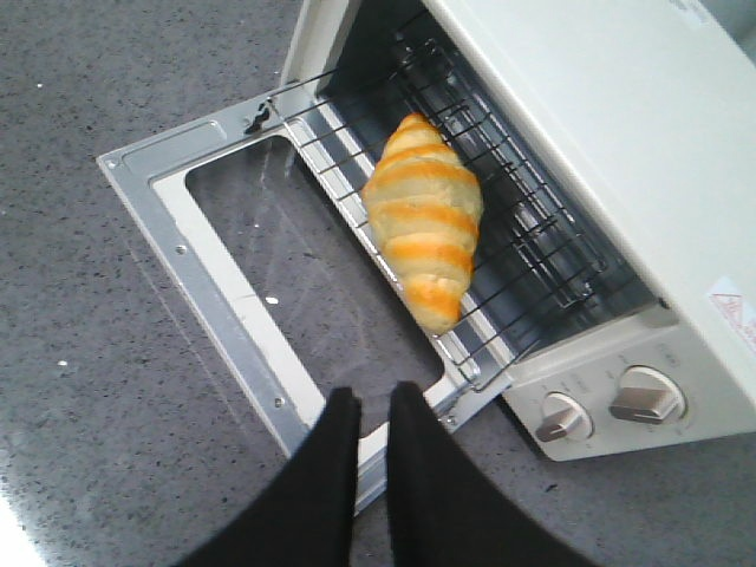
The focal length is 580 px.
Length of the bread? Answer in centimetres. That's around 11.9 centimeters.
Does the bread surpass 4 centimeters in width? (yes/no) Yes.
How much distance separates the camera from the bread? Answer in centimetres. Approximately 35.6 centimeters.
